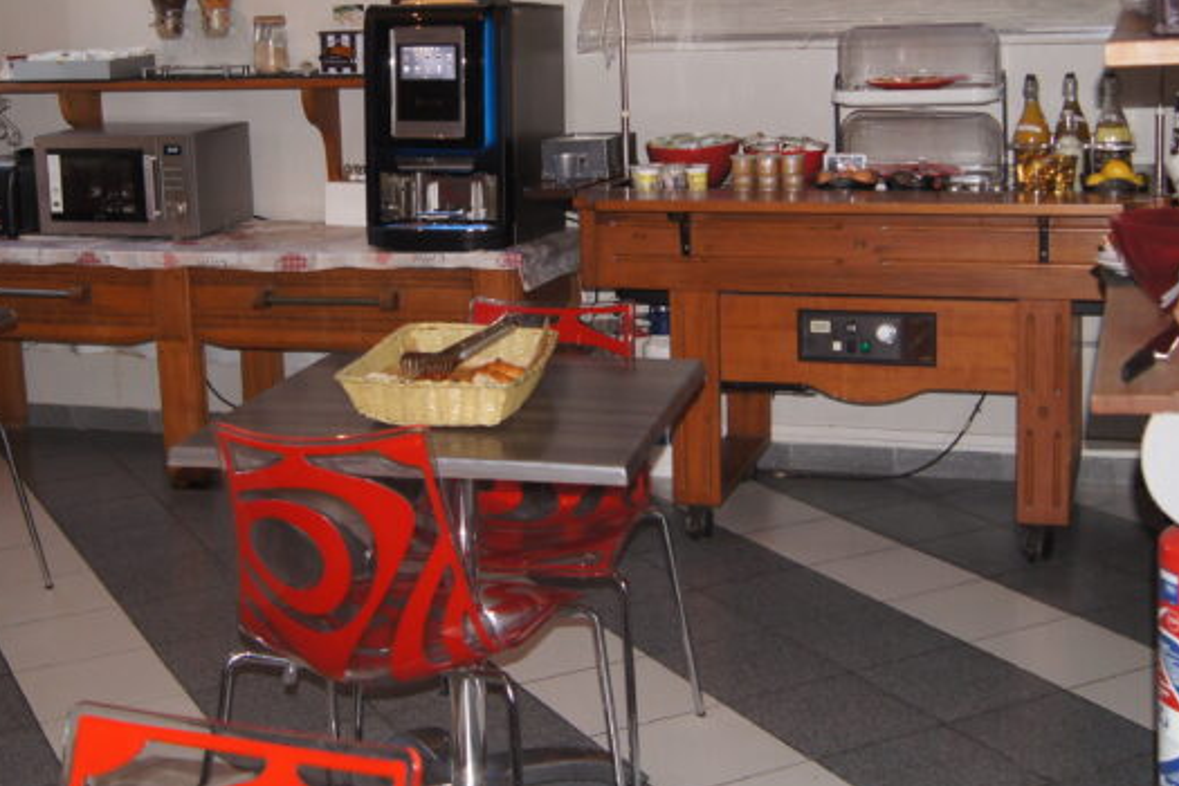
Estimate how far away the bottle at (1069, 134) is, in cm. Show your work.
Edge pixels: (1072, 72), (1072, 197)
Real size: about 30.4 cm
Size in the image = 197 - 72 = 125 px
Focal length: about 1720 px
Depth = focal length * real size / size in the image = 1720 * 30.4 / 125 = 418.3 cm
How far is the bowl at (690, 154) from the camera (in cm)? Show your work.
Edge pixels: (649, 141), (730, 172)
Real size: about 23.3 cm
Size in the image = sqrt((730 - 649)^2 + (172 - 141)^2) = 87 px
Depth = focal length * real size / size in the image = 1720 * 23.3 / 87 = 460.6 cm
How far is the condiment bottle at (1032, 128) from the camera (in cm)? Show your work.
Edge pixels: (1031, 73), (1031, 198)
Real size: about 31.2 cm
Size in the image = 198 - 73 = 125 px
Depth = focal length * real size / size in the image = 1720 * 31.2 / 125 = 429.3 cm
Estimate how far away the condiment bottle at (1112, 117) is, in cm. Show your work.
Edge pixels: (1111, 72), (1099, 175)
Real size: about 25.4 cm
Size in the image = sqrt((1111 - 1099)^2 + (175 - 72)^2) = 104 px
Depth = focal length * real size / size in the image = 1720 * 25.4 / 104 = 420.1 cm
